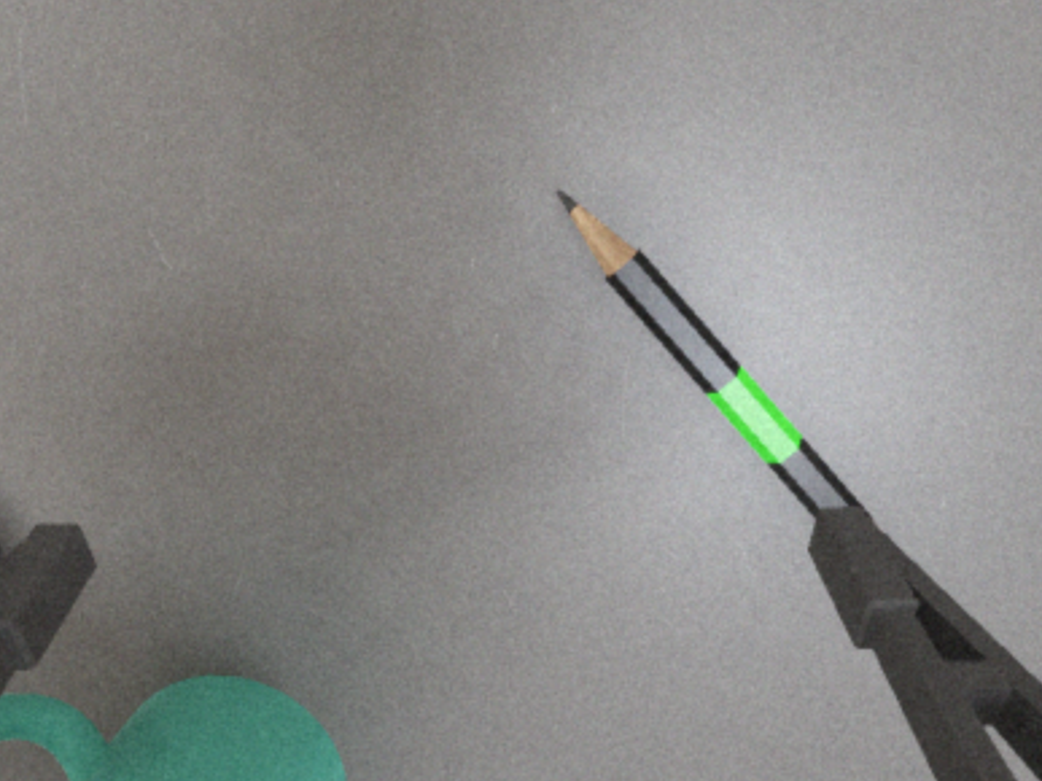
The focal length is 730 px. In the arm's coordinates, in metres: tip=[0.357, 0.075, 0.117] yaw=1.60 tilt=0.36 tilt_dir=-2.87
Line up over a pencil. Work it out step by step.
Pencil: pixel (712, 367)
Spot straight below the gripper: (510, 366)
Offset right in the picture ≈ 0.048 m
Offset up in the picture ≈ 0.003 m
Picture right, in the arm's axes = (cos(yaw), sin(yaw)) = (cos(1.60), sin(1.60)) = (-0.029, 1.000)
Picture up, in the arm's axes = (-sin(yaw), cos(yaw)) = (-1.000, -0.029)
Move = offset right × picture right + offset up × picture up = 0.048 × (-0.029, 1.000) + 0.003 × (-1.000, -0.029) = (-0.004, 0.048) m
New position = tip + move = (0.357, 0.075) + (-0.004, 0.048) = (0.353, 0.123) m
Length of the move = √((-0.004)² + 0.048²) = 0.048 m
Already lined up (within 0.02 m)? 0.048 ≥ 0.02, so no
